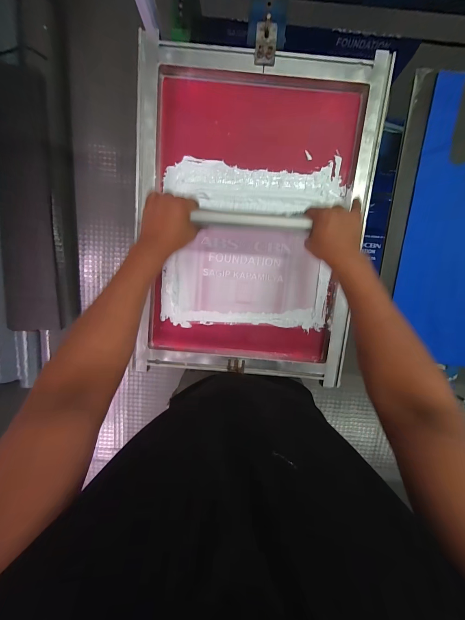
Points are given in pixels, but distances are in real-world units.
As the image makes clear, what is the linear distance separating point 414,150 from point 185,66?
0.478 metres

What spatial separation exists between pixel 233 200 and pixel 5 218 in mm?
1297

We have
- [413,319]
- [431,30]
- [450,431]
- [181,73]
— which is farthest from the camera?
[431,30]

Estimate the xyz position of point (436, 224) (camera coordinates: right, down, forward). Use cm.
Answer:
(46.8, -19.6, 56.3)

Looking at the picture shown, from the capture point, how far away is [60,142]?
1.193m

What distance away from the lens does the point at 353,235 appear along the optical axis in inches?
15.15

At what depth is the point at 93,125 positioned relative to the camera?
1259mm

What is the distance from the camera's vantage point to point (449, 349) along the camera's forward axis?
585mm

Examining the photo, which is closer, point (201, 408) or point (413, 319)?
point (201, 408)

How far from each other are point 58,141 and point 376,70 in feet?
4.530

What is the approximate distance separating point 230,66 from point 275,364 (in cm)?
60.1

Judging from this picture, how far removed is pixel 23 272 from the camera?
1.241 metres

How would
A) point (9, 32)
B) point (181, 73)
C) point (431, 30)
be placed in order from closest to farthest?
point (181, 73) < point (431, 30) < point (9, 32)

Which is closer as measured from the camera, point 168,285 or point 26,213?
point 168,285

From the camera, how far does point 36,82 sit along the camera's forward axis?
44.54 inches

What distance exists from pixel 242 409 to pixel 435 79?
0.765 m

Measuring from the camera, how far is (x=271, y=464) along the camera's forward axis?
45.5cm

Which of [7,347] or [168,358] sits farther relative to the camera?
[7,347]

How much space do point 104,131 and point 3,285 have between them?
37.49 inches

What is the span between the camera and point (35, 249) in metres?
1.220

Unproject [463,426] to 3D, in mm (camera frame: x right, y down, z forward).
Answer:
(247, 125, 262)

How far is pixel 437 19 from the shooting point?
2.218ft

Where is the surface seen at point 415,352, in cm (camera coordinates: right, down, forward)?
(23.1, 5.4, 30.9)
